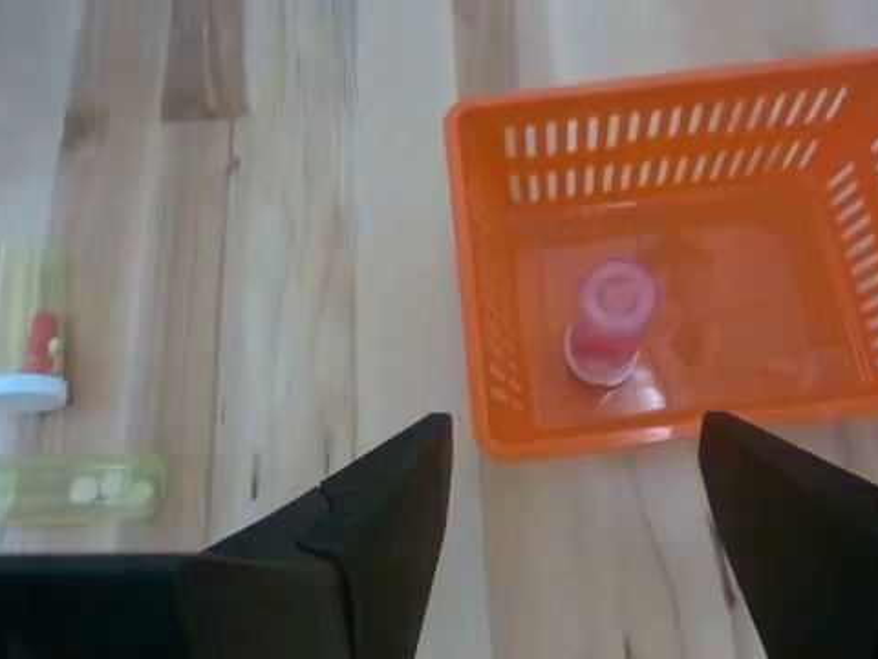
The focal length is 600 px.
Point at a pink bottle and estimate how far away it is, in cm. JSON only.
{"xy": [619, 290], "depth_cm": 16.2}
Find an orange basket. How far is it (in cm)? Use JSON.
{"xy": [765, 180], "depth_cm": 23.2}
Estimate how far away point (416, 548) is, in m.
0.083
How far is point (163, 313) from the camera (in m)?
0.233
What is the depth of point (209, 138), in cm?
25.5
